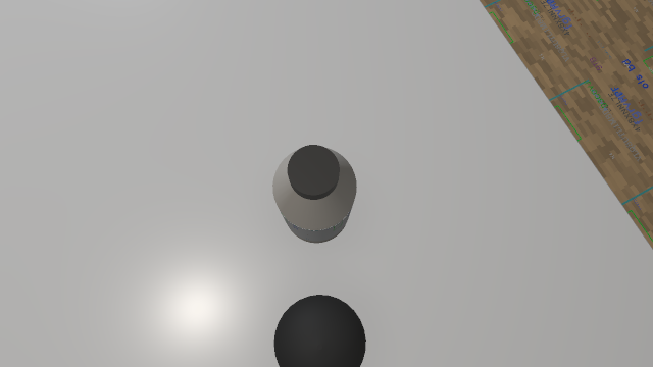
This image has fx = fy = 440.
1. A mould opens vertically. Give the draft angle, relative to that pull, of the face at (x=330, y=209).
30°.
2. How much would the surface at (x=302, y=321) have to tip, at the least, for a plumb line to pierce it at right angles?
37°.
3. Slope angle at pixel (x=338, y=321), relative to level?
38°.
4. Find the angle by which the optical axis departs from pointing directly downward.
14°.
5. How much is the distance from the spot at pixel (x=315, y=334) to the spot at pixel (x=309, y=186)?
10.8 centimeters.
